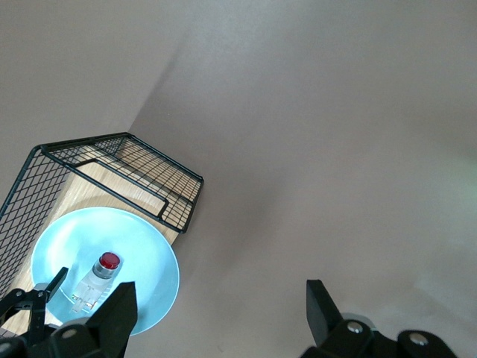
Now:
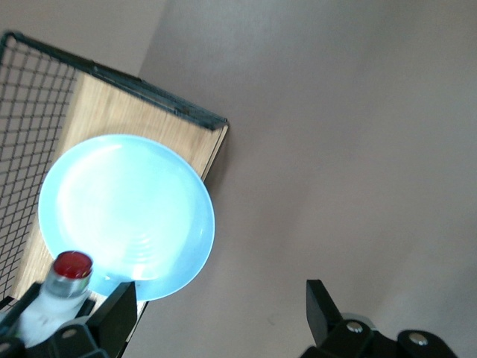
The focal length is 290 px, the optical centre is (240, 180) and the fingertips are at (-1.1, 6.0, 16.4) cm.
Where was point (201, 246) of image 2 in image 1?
[167, 295]
